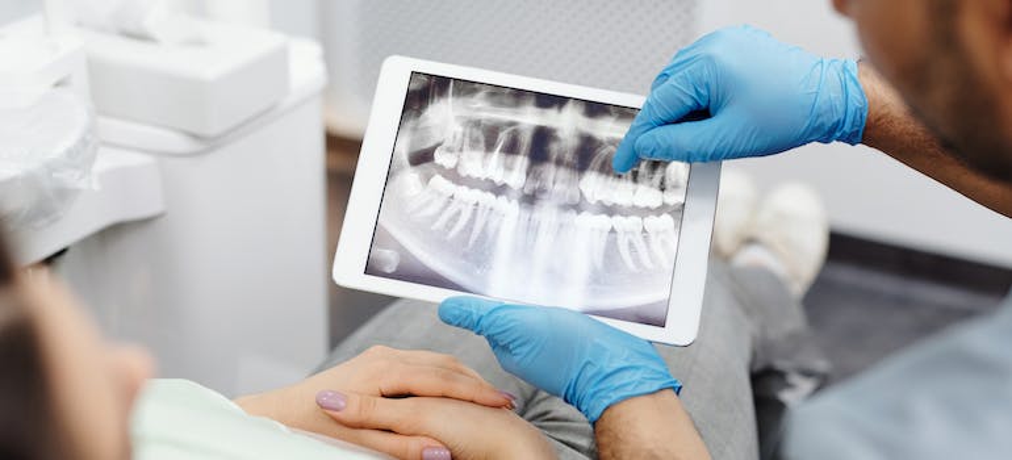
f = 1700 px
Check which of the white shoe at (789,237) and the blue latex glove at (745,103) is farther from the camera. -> The white shoe.
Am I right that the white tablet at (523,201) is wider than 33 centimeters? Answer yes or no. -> No.
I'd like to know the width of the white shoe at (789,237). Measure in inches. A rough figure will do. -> Approximately 4 inches.
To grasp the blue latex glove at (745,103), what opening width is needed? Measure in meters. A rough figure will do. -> Approximately 0.09 meters.
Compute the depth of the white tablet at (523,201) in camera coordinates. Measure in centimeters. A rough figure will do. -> Approximately 114 centimeters.
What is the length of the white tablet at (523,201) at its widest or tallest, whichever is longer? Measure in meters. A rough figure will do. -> Approximately 0.24 meters.
